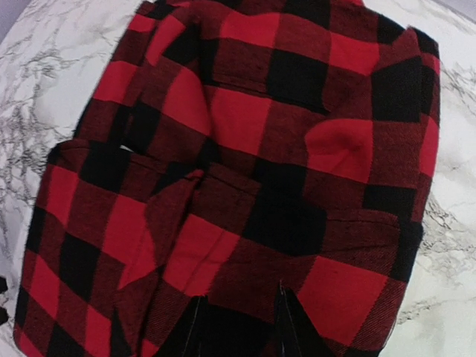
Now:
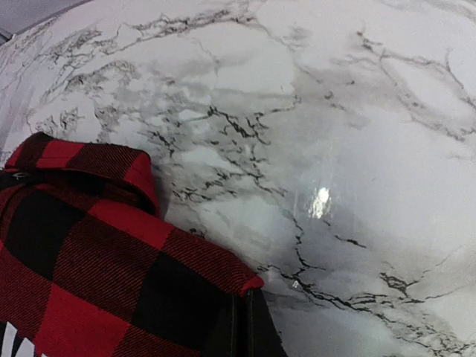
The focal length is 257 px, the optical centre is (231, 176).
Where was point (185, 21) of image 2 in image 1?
out of view
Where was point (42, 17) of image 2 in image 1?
out of view
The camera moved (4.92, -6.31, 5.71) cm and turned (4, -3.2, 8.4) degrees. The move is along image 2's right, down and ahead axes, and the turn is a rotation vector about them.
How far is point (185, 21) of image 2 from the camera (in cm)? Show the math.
Same point in image 1: out of view, so can't triangulate
Depth by eye ≈ 15.2 cm
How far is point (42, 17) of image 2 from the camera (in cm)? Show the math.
Same point in image 1: out of view, so can't triangulate
Depth by eye ≈ 27.7 cm
